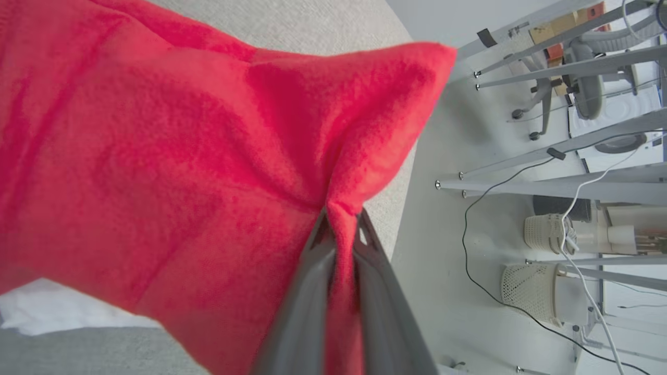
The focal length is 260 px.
Input: Estimate how far from the lens the spot at pixel [484, 77] is. Answer in m.
Output: 1.55 m.
Input: Estimate how far from the lens the spot at pixel [463, 190] is. Answer in m.
Output: 1.23 m.
Input: Estimate how far from the lens the spot at pixel [591, 108] is. Answer in m.
Output: 1.52 m.
Input: Estimate how far from the lens the spot at pixel [387, 213] is. Answer in m.
Output: 0.30 m.
Input: Estimate how far from the lens the spot at pixel [486, 210] is. Answer in m.
Output: 1.35 m.
Input: Estimate how far from the lens the spot at pixel [452, 245] is. Answer in m.
Output: 1.13 m.
